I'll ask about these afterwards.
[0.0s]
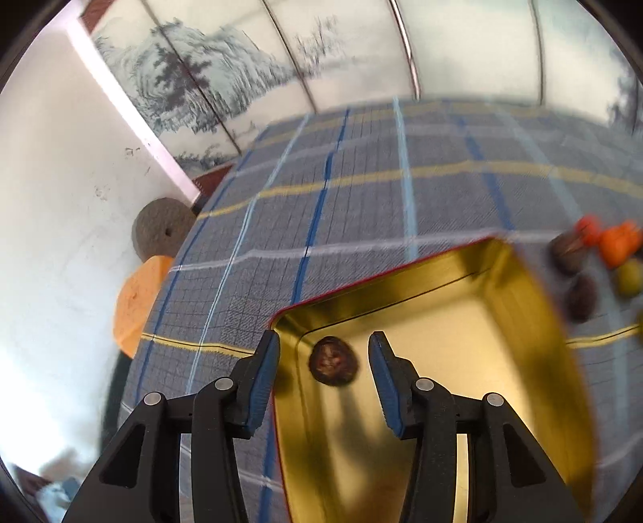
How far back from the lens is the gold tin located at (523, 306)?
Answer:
Around 12.2 cm.
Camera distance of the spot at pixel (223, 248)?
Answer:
It's 30.8 cm away.
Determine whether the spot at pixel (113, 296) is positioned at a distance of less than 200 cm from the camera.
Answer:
Yes.
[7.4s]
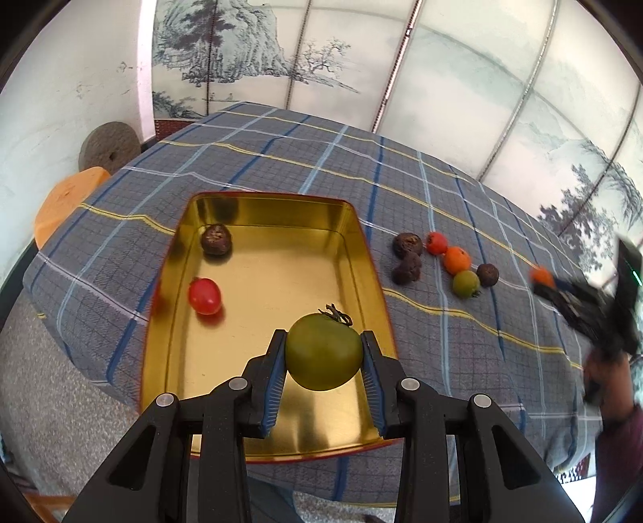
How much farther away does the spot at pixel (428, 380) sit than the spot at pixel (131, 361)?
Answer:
My estimate is 5.0 cm.
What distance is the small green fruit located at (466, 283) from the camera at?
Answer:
About 26.2 cm.
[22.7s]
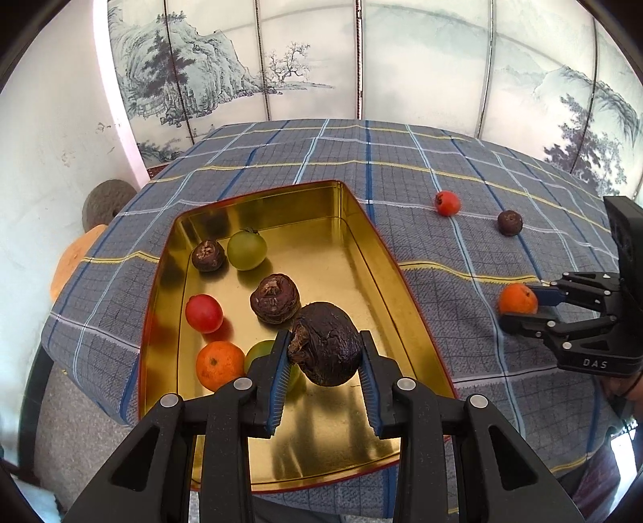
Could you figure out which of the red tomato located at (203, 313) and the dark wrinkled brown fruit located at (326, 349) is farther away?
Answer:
The red tomato sits farther back.
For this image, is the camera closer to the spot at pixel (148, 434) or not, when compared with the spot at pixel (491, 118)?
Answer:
Yes.
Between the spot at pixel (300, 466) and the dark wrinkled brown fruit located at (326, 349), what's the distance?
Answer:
I get 9.7 cm.
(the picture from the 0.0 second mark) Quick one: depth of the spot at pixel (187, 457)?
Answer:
The depth is 15.7 cm.
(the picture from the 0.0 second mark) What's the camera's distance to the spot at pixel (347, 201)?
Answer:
Roughly 27.6 cm.
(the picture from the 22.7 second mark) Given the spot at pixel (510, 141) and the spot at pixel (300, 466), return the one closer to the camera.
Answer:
That's the spot at pixel (300, 466).
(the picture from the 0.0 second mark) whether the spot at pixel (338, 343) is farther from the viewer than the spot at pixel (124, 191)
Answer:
No.
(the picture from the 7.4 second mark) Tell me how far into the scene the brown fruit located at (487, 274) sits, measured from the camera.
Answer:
The brown fruit located at (487, 274) sits about 29.5 cm away.
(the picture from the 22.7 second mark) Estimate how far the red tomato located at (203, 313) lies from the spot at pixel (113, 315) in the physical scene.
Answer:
Just about 13.4 cm.
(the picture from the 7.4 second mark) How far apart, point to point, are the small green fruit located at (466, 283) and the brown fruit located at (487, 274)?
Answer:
I'd say 6.9 cm.
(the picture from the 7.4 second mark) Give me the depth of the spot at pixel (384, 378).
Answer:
I'd say 8.1 cm.
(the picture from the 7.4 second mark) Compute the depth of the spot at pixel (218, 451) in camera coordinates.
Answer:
About 4.6 cm from the camera.
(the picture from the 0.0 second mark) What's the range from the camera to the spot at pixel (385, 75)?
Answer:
That's 63.0 cm.
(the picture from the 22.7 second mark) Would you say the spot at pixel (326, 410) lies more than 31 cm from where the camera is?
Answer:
No.
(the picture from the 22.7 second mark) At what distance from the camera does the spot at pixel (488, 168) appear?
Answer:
Roughly 38.0 cm.
